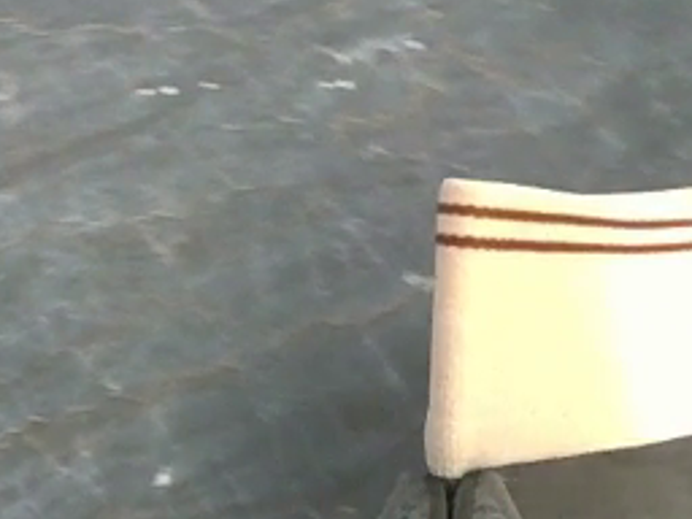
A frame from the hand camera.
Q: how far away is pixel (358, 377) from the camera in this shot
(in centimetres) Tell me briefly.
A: About 38.4 centimetres.
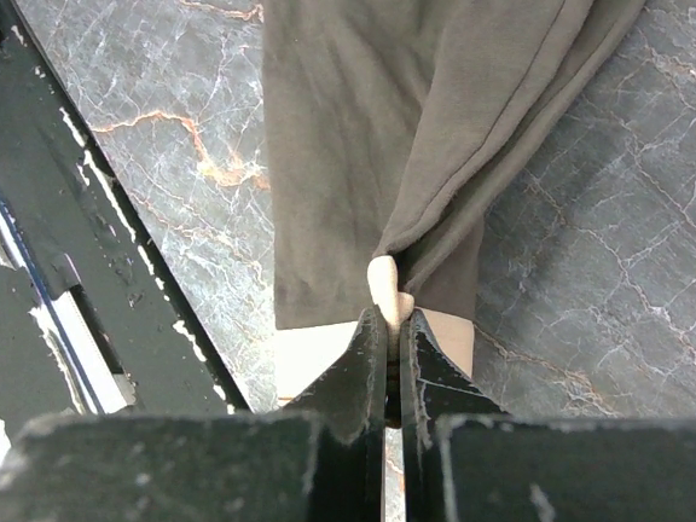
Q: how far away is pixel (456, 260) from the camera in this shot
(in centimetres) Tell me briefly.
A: About 18.2 centimetres.
